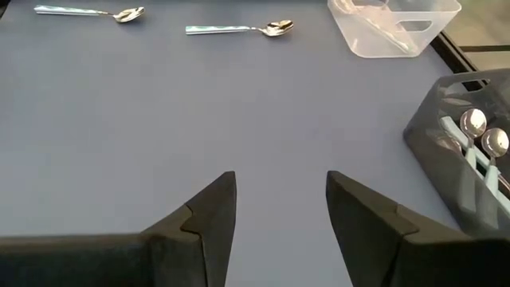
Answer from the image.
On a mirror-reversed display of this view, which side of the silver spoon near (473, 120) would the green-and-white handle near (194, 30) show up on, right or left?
Right.

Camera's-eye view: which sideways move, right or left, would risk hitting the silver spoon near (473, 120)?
Right.

